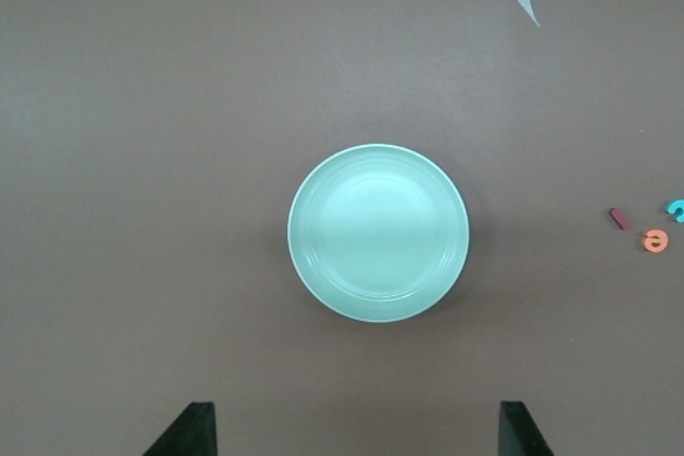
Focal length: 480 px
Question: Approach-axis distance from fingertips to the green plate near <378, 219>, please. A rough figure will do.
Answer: 0.38 m.

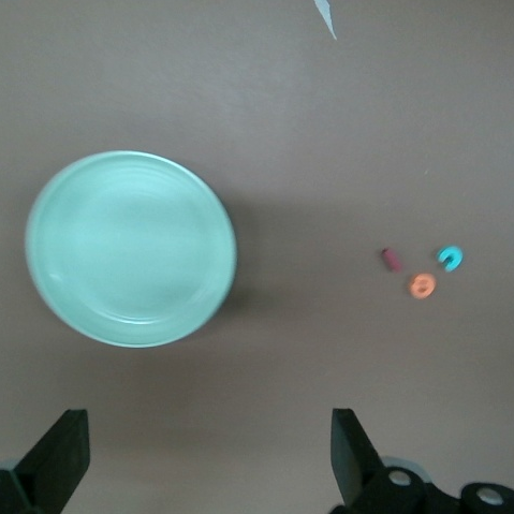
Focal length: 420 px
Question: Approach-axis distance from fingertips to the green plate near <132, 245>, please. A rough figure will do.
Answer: 0.26 m.

